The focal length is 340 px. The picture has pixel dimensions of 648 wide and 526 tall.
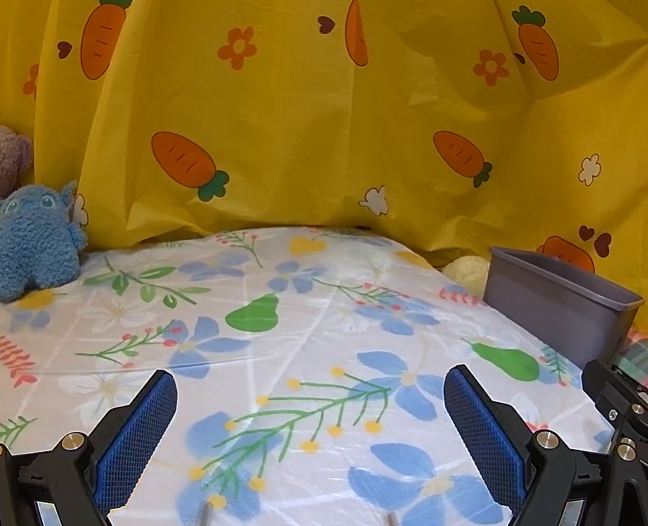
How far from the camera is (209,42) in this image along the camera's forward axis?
1.523ft

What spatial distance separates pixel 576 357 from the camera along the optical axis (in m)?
0.299

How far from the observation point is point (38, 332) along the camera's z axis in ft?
0.890

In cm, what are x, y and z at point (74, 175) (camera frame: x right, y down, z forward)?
(-43.2, -16.1, 44.4)

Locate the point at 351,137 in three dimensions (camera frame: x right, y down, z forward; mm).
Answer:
(45, -203, 507)

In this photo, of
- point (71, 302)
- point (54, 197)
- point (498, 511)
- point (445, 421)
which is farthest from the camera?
point (54, 197)

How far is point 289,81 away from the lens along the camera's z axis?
0.472 m

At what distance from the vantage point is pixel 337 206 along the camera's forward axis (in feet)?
1.914

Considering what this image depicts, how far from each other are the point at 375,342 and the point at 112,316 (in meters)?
0.303

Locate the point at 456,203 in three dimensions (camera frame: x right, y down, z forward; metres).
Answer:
(0.298, -0.135, 0.696)

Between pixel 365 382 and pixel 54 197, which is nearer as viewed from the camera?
pixel 365 382

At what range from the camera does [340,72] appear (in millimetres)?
455

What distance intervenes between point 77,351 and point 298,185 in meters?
0.430

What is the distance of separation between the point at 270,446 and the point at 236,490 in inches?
1.72

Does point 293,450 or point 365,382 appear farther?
point 365,382

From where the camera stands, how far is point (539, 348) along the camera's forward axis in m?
0.327

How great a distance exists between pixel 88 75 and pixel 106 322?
1.379 ft

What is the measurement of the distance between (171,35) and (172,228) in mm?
353

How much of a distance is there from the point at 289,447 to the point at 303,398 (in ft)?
0.168

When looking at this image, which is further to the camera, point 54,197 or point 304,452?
point 54,197

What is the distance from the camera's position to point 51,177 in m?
0.421

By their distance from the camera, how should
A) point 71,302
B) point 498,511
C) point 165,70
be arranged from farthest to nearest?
point 165,70 → point 71,302 → point 498,511

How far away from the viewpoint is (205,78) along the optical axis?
488 mm
